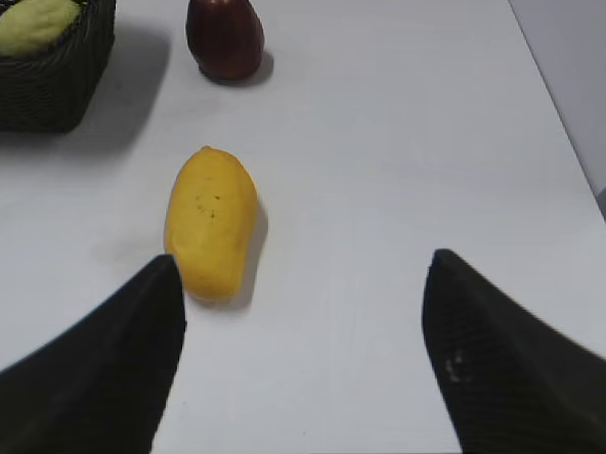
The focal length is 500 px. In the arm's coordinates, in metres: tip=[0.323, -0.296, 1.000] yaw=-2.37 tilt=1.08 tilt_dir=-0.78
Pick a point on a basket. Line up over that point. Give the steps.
Basket: at (54, 96)
Where the gripper would land: below the image
Gap right in the image: about -0.205 m
Gap up in the image: about 0.260 m
Image right, in the arm's axes = (cos(yaw), sin(yaw)) = (cos(-2.37), sin(-2.37)) = (-0.717, -0.697)
Image up, in the arm's axes = (-sin(yaw), cos(yaw)) = (0.697, -0.717)
Move = gap right * image right + gap up * image up = -0.205 * (-0.717, -0.697) + 0.260 * (0.697, -0.717) = (0.328, -0.044) m
New position = tip + move = (0.323, -0.296) + (0.328, -0.044) = (0.651, -0.340) m
Length of the move = sqrt(0.328^2 + (-0.044)^2) = 0.331 m
Already lined up (within 0.02 m)? 0.331 >= 0.02, so no
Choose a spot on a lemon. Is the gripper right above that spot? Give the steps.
Lemon: at (33, 25)
Where the gripper would land: below the image
Gap right in the image: about -0.242 m
Gap up in the image: about 0.342 m
Image right, in the arm's axes = (cos(yaw), sin(yaw)) = (cos(-2.37), sin(-2.37)) = (-0.717, -0.697)
Image up, in the arm's axes = (-sin(yaw), cos(yaw)) = (0.697, -0.717)
Move = gap right * image right + gap up * image up = -0.242 * (-0.717, -0.697) + 0.342 * (0.697, -0.717) = (0.412, -0.077) m
New position = tip + move = (0.323, -0.296) + (0.412, -0.077) = (0.735, -0.373) m
Length of the move = sqrt(0.412^2 + (-0.077)^2) = 0.419 m
Lined up (within 0.02 m)? 0.419 >= 0.02, so no
